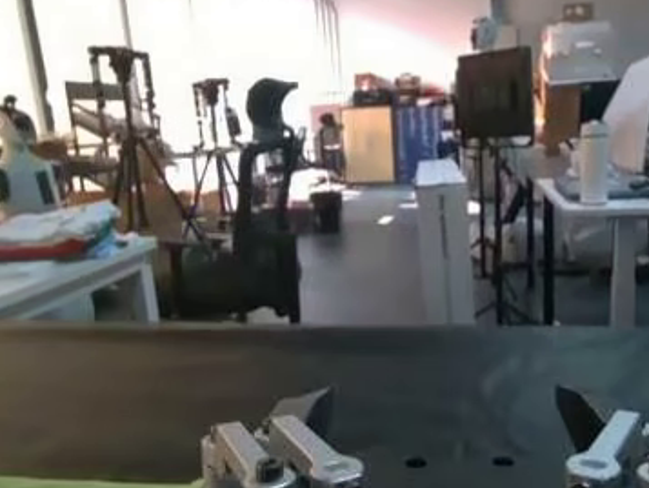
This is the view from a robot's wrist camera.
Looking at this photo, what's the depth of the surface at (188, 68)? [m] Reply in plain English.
The camera is separated from the surface at (188, 68) by 6.85 m.

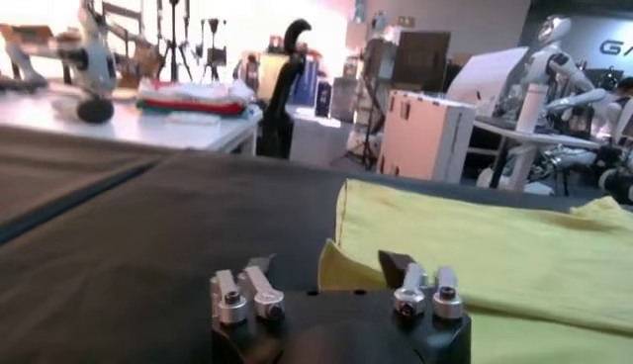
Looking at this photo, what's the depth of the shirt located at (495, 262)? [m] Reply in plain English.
The camera is separated from the shirt located at (495, 262) by 0.33 m.

